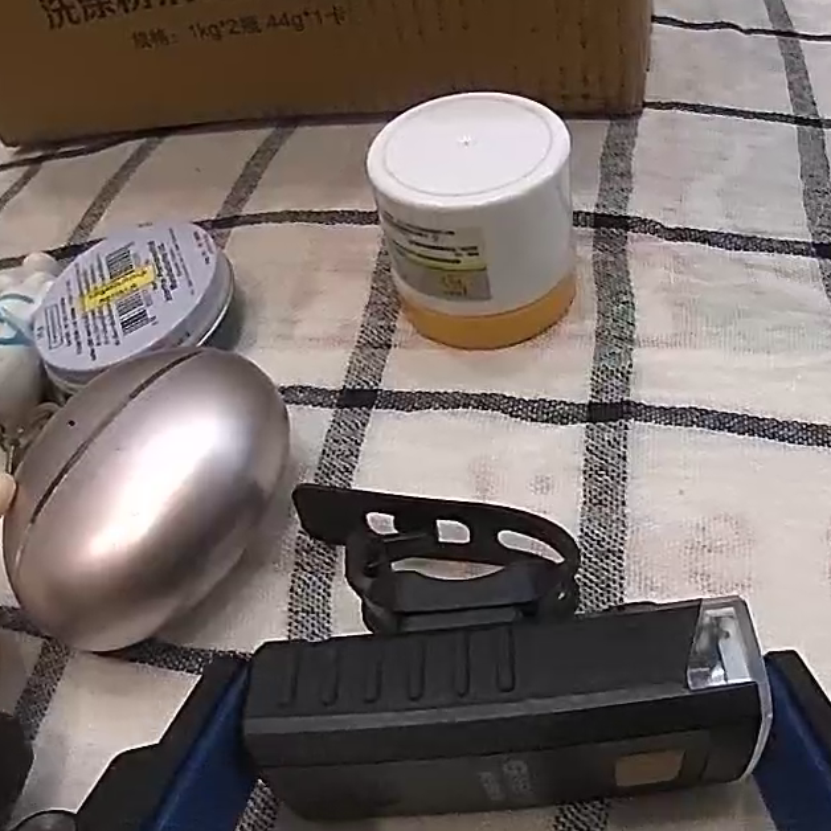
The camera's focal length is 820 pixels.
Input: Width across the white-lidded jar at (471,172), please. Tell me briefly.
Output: A grasp on the white-lidded jar at (471,172) requires a jaw opening of about 36 mm.
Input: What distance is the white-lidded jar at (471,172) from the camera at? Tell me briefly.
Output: Seen from the camera, the white-lidded jar at (471,172) lies at a depth of 143 mm.
